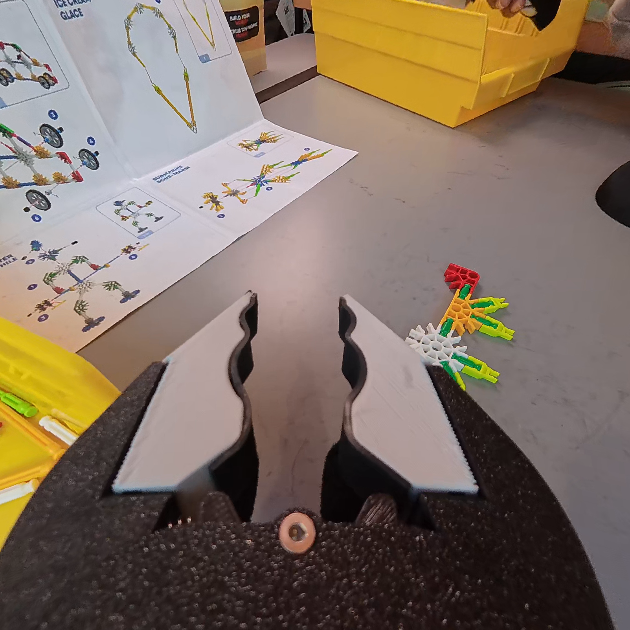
**Where along the depth axis is point (50, 240), counting from the camera? Round it.**
Point (50, 240) sits about 0.27 meters away.

**Estimate the distance from the camera to point (58, 491). Round it.**
I'd say 0.06 meters.

**Is it more than 0.1 meters from the camera to point (103, 336)? (Y/N)**
Y

**How far away does point (602, 98) sit from the point where this was shot? Round it.**
Estimated at 0.47 meters.

**Find the depth of point (620, 150). Round it.**
About 0.38 meters.

**Any idea how far point (50, 240) is from point (95, 76)? Round it.**
Straight line: 0.15 meters.

